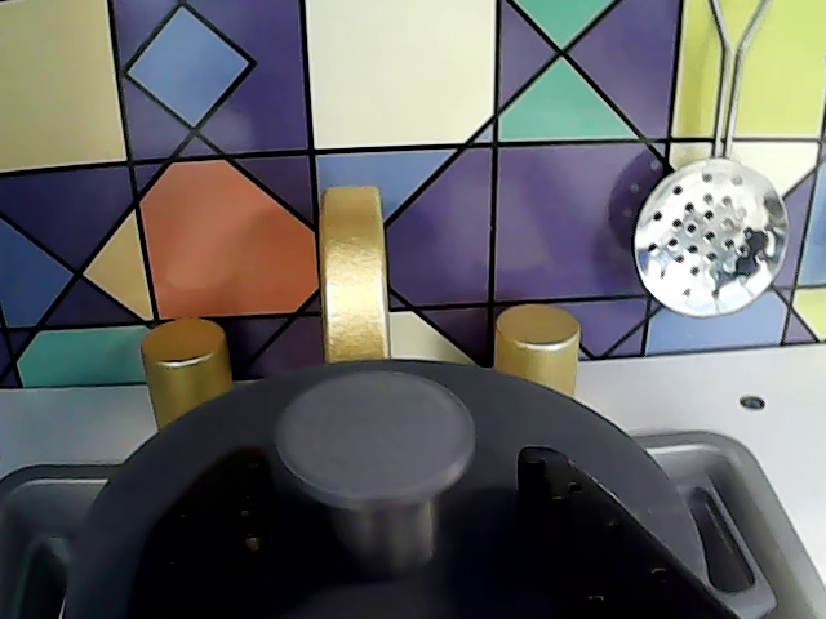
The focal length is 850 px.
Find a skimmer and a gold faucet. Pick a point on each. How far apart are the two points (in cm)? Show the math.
Skimmer: pixel (711, 244), depth ≈ 27.0 cm
Gold faucet: pixel (355, 271), depth ≈ 20.4 cm
Gap across the image ≈ 10.8 cm
Depth gap = 27.0 − 20.4 = 6.6 cm
Distance = √(gap across the image² + depth gap²) = √(10.8² + 6.6²) = 12.7 cm
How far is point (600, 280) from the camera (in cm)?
29.2
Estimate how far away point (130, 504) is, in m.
0.128
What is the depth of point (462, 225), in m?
0.277
